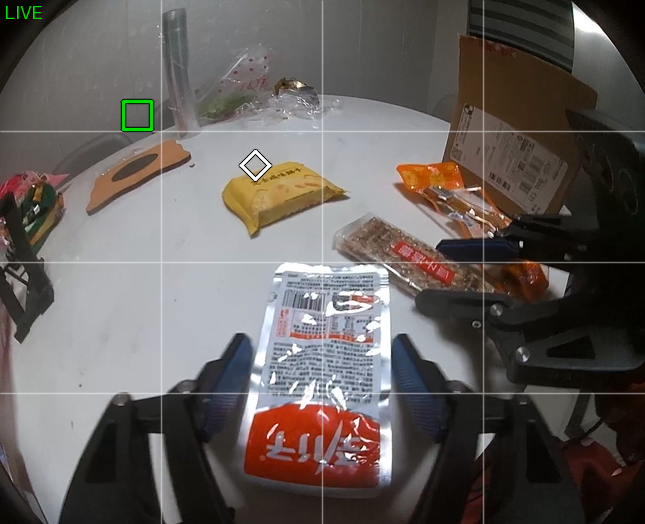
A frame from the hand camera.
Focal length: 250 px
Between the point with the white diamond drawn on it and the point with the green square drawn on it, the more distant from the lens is the point with the green square drawn on it.
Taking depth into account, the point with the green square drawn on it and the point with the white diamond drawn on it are 92.9 centimeters apart.
